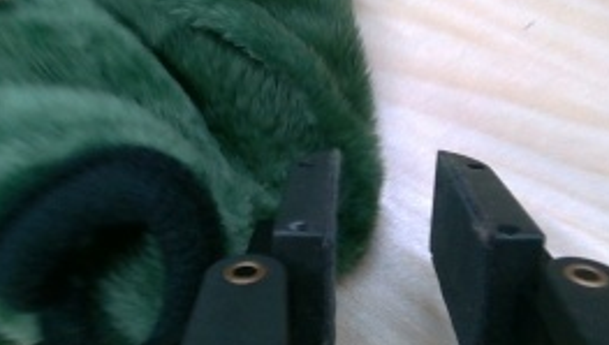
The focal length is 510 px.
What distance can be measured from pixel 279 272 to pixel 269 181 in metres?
0.054

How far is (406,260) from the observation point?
0.414ft

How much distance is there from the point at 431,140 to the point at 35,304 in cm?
10.2

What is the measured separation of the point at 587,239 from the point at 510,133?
3.5cm

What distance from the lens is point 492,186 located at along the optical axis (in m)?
0.083

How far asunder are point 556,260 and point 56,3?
14.0cm

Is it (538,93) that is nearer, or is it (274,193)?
(274,193)

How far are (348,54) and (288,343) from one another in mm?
91

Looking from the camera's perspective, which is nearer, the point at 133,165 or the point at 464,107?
the point at 133,165

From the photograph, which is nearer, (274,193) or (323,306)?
(323,306)

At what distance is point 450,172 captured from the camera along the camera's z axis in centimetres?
8.8

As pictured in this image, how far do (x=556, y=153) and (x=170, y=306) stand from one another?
0.108m

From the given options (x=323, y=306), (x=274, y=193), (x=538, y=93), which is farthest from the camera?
(x=538, y=93)

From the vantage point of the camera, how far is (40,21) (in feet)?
0.429

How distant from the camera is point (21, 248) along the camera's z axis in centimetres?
8.2

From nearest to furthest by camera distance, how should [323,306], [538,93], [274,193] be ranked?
1. [323,306]
2. [274,193]
3. [538,93]

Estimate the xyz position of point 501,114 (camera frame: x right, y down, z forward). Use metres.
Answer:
(0.057, -0.017, 0.142)

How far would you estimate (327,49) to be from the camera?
0.423 ft

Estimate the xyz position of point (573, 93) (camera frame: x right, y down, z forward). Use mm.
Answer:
(79, -23, 142)

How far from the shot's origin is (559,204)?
0.417ft

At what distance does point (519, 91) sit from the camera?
5.70 inches

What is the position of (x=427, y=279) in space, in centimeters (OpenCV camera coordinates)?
(3.0, 2.6, 12.3)

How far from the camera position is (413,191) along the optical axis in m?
0.135
